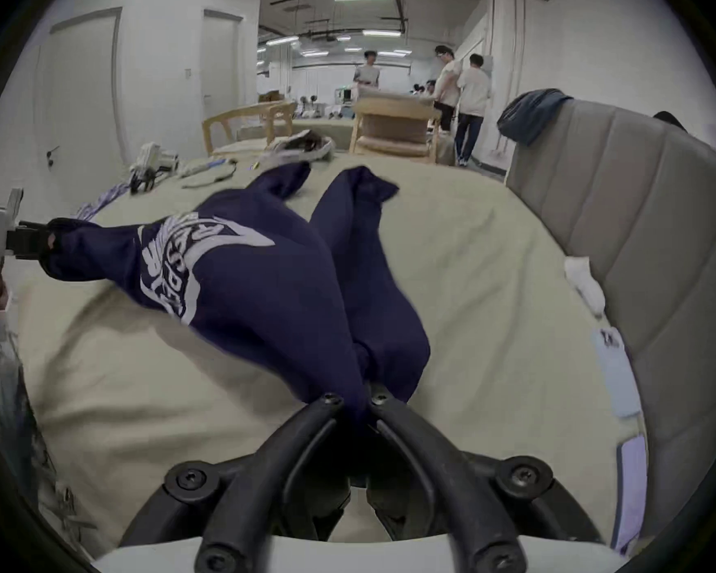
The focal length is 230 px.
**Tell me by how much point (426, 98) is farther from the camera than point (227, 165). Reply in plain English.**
Roughly 23.1 cm farther from the camera.

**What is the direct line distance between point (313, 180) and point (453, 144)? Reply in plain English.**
158.6 cm

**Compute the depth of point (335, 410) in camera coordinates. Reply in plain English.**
Around 8.4 cm.

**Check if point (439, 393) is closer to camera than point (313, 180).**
Yep

